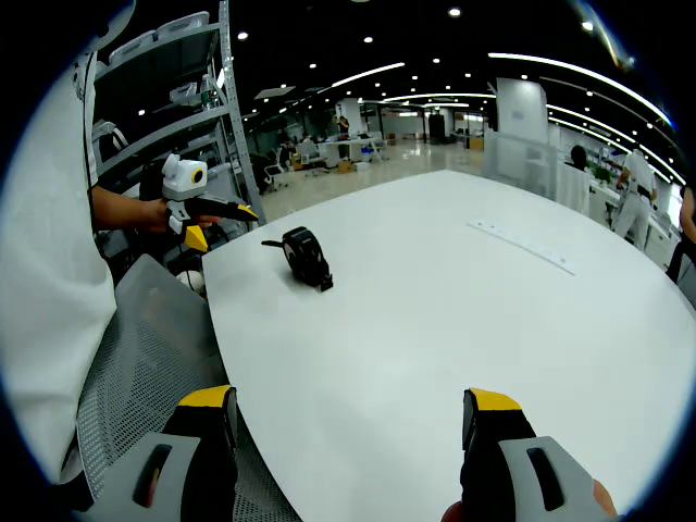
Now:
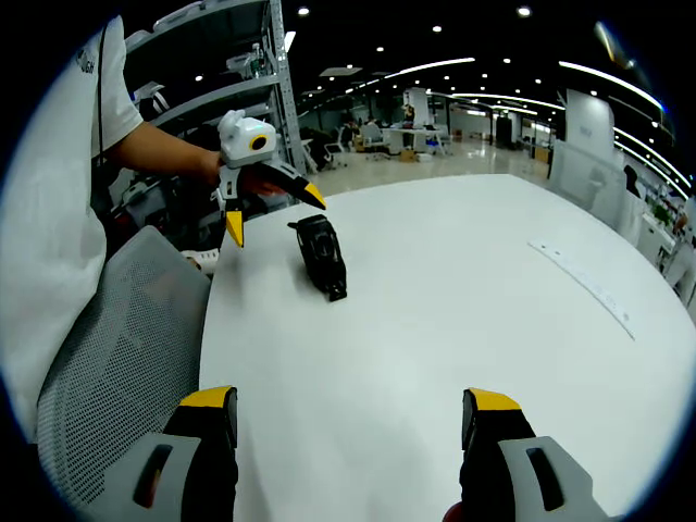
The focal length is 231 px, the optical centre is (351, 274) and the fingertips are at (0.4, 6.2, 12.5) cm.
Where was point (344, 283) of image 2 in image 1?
[329, 276]
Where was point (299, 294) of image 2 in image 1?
[294, 292]
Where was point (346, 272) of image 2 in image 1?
[328, 268]
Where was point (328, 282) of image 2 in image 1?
[318, 276]
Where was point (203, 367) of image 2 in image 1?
[229, 378]
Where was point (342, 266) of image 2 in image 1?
[325, 264]
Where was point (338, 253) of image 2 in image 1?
[321, 254]
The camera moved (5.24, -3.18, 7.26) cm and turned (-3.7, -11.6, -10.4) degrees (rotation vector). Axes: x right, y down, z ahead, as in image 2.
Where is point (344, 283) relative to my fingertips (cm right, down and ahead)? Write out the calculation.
Match in image 1: (329, 276)
Lens distortion: small
Corrected for the turn = (329, 276) rotated by (3.7, 11.6, 10.4) degrees = (377, 261)
Disparity in x = 377 - 344 = 33 px
Pixels from centre = 377 - 351 = 26 px
Depth = (focal length * move right - pixels from centre * move ahead) / disparity = (231 * 5.24 - 26 * 7.26) / 33 = (1210.44 - 188.76) / 33 = 1021.68 / 33 = 31.0 cm
Right of the camera = (x - centre x) * depth / focal length = (344 - 351) * 31.0 / 231 = -0.9 cm
Down from the camera = (y - centre y) * depth / focal length = (283 - 274) * 31.0 / 231 = 1.2 cm
From the fingertips = (right, down, depth) - fingertips = (-0.9, 1.2, 31.0) - (0.4, 6.2, 12.5) = (-1.3, -5.0, 18.5) cm
If I closed now, would that point be between the fingertips? no
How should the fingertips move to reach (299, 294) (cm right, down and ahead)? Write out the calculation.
Match in image 1: (294, 292)
Lens distortion: small
Corrected for the turn = (294, 292) rotated by (3.7, 11.6, 10.4) degrees = (341, 271)
Disparity in x = 341 - 299 = 42 px
Pixels from centre = 341 - 351 = -10 px
Depth = (focal length * move right - pixels from centre * move ahead) / disparity = (231 * 5.24 - (-10) * 7.26) / 42 = (1210.44 - (-72.6)) / 42 = 1283.04 / 42 = 30.5 cm
Right of the camera = (x - centre x) * depth / focal length = (299 - 351) * 30.5 / 231 = -6.9 cm
Down from the camera = (y - centre y) * depth / focal length = (294 - 274) * 30.5 / 231 = 2.6 cm
From the fingertips = (right, down, depth) - fingertips = (-6.9, 2.6, 30.5) - (0.4, 6.2, 12.5) = (-7.3, -3.6, 18.0) cm
If I closed now, would that point be between the fingertips? no
